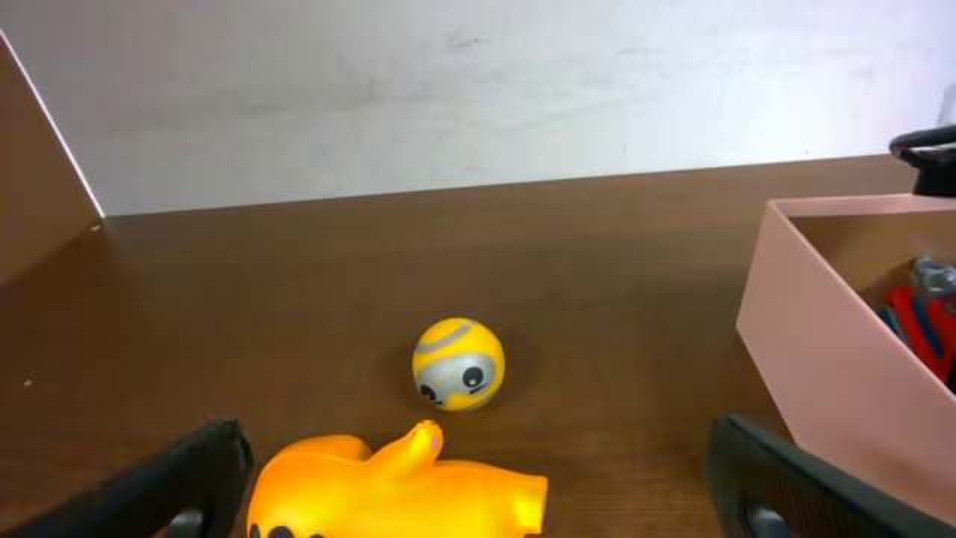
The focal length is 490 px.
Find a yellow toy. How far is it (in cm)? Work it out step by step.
Location: (333, 493)
Edge pixels: (259, 479), (545, 479)
Size in the image = 545 - 259 = 286 px
Actual size ≈ 13.2 cm
Depth = focal length * actual size / size in the image = 490 * 13.2 / 286 = 22.6 cm
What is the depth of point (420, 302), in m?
0.423
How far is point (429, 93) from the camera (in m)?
0.566
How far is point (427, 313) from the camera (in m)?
0.409
